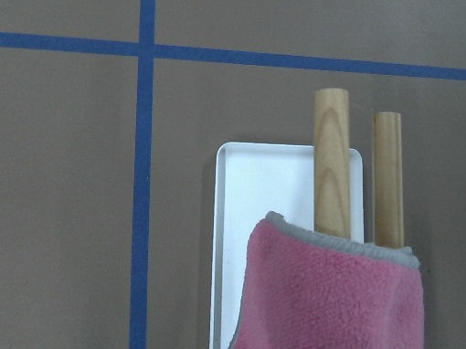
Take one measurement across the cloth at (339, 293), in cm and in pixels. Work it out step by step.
Real size ≈ 7.8 cm
Edge pixels: (242, 293), (421, 293)
Size in the image = 421 - 242 = 179 px
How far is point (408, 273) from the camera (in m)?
0.177
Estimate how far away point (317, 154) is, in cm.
17.3
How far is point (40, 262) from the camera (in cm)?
25.8
